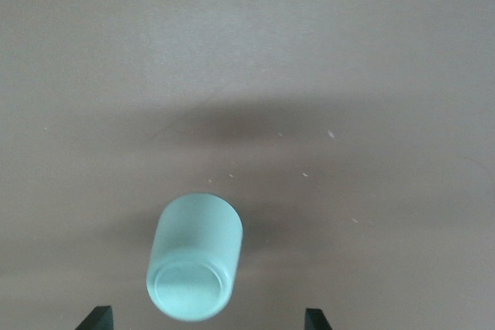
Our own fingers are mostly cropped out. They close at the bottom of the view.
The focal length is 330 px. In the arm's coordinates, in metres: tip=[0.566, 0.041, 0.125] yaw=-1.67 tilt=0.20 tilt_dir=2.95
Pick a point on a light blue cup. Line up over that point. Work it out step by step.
Light blue cup: pixel (199, 233)
Going straight down, the gripper lands at: (217, 271)
Offset right in the image ~ -0.014 m
Offset up in the image ~ 0.015 m
Image right, in the arm's axes = (cos(yaw), sin(yaw)) = (cos(-1.67), sin(-1.67)) = (-0.099, -0.995)
Image up, in the arm's axes = (-sin(yaw), cos(yaw)) = (0.995, -0.099)
Move = offset right * image right + offset up * image up = -0.014 * (-0.099, -0.995) + 0.015 * (0.995, -0.099) = (0.016, 0.012) m
New position = tip + move = (0.566, 0.041) + (0.016, 0.012) = (0.582, 0.053) m
Distance to move = sqrt(0.016**2 + 0.012**2) = 0.02000 m
Lined up before moving (within 0.02 m)? 0.02000 >= 0.02, so no
